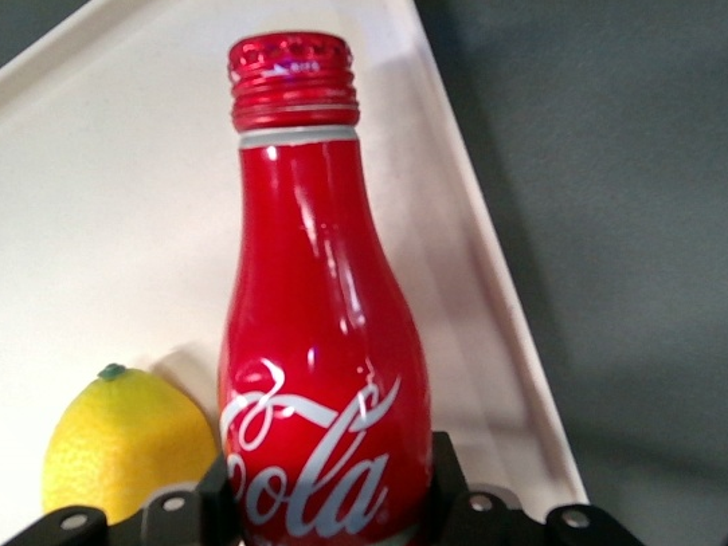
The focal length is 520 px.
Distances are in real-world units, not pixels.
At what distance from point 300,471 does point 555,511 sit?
5.1 centimetres

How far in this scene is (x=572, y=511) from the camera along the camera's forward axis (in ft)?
0.33

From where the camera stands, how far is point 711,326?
0.15 meters

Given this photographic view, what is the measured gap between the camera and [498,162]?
15.5 cm

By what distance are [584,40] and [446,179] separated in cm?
5.3

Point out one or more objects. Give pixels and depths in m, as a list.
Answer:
- bottle (314, 330): 0.098 m
- lemon (125, 446): 0.159 m
- tray (92, 184): 0.203 m

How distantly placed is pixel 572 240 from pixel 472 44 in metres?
0.06

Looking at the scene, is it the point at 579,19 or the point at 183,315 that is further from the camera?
the point at 183,315

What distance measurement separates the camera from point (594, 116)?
144 mm

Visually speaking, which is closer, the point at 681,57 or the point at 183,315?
the point at 681,57

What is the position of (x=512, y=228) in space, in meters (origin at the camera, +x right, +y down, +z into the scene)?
(0.045, -0.014, 0.158)

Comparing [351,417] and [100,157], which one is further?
[100,157]

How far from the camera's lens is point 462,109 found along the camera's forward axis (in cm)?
15.5

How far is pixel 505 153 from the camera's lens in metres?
0.15

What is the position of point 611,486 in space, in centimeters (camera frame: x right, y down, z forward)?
(8.0, 6.9, 16.5)

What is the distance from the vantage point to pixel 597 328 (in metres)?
0.16

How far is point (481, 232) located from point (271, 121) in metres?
0.08

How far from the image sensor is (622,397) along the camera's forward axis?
0.517ft
